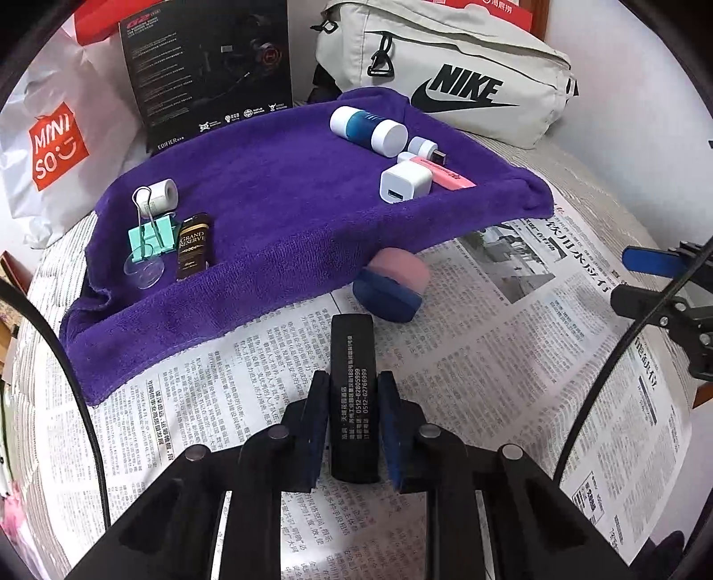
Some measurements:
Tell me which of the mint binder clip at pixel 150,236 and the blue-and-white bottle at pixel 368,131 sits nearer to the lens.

The mint binder clip is closer to the camera.

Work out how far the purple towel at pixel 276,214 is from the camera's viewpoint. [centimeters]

I'd say 18.1 centimeters.

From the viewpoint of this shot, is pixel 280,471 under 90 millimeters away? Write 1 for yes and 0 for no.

1

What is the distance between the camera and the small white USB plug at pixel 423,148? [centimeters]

I'd estimate 20.6 centimeters.

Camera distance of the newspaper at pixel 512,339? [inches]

Depth: 5.4 inches.

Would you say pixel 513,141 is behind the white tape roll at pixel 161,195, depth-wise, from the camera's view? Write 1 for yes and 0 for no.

1

